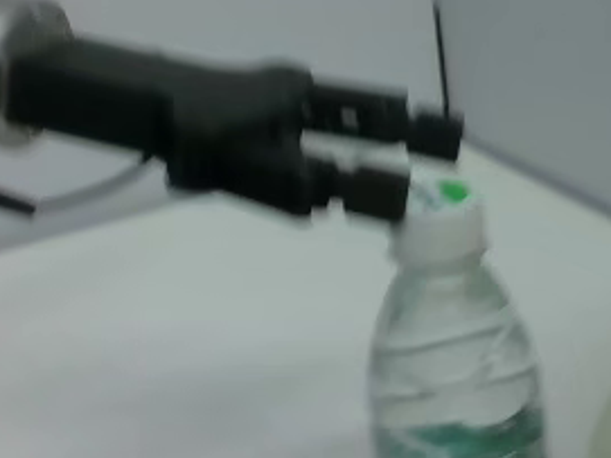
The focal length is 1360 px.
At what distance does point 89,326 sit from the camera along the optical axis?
0.792 metres

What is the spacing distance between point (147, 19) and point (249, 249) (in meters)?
0.174

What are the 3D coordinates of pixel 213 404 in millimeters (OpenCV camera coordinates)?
(-45, 87, 692)

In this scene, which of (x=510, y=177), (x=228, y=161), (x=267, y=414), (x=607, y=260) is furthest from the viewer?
(x=510, y=177)

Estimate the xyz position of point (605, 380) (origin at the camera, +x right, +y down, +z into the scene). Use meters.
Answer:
(0.146, 0.074, 0.664)

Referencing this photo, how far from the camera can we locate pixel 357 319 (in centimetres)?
76.0

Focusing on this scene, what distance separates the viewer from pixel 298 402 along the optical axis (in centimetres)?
68.3

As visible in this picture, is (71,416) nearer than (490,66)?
Yes

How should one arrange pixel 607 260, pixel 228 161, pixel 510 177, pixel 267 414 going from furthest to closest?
1. pixel 510 177
2. pixel 607 260
3. pixel 267 414
4. pixel 228 161

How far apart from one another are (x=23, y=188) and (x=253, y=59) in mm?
177

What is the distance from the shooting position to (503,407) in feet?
1.454

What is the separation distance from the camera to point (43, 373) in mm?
745

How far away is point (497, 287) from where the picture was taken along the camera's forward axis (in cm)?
45.6

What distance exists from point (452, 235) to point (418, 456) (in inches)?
2.88

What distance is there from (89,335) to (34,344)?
3.0cm

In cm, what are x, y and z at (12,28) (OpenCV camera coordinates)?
(-9.7, -6.7, 45.9)

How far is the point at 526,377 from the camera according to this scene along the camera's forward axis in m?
0.449

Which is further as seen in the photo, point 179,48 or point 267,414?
point 179,48

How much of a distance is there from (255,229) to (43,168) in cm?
15.0

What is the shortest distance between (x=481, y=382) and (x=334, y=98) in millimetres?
114

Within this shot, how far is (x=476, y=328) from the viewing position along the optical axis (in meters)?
0.442

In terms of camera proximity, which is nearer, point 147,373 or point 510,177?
point 147,373

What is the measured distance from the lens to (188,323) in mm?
780
